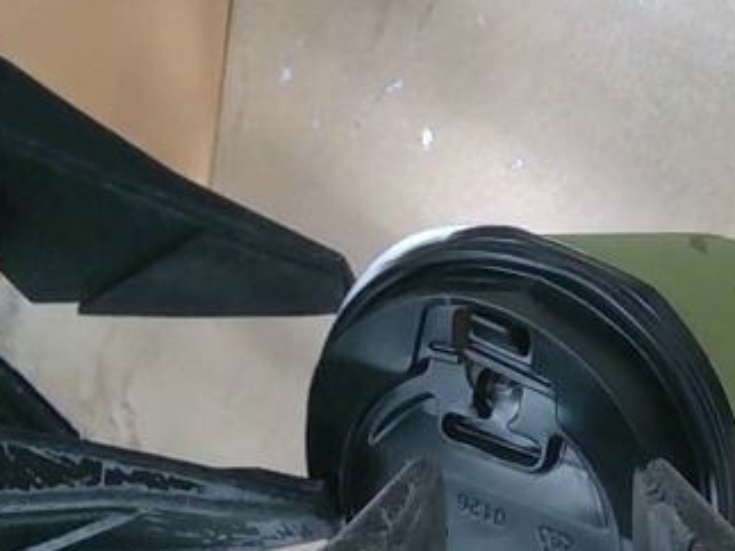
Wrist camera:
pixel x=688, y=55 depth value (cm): 26
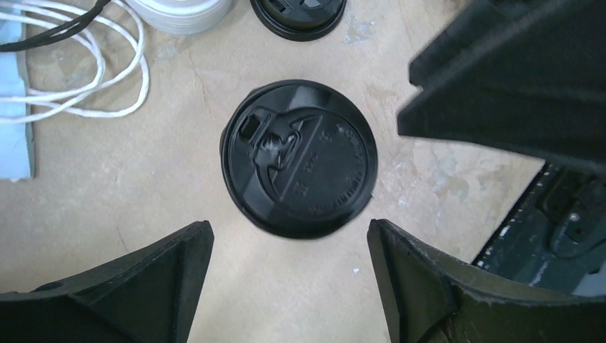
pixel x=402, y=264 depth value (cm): 10
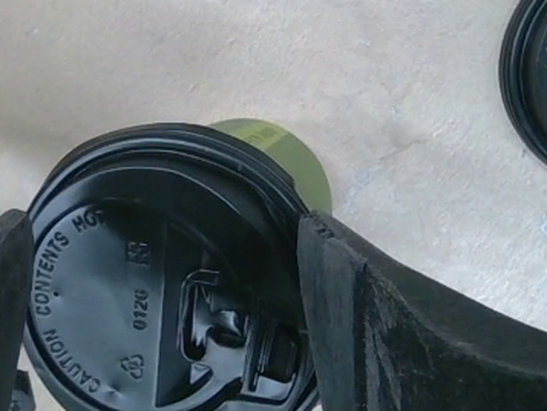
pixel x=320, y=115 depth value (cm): 26
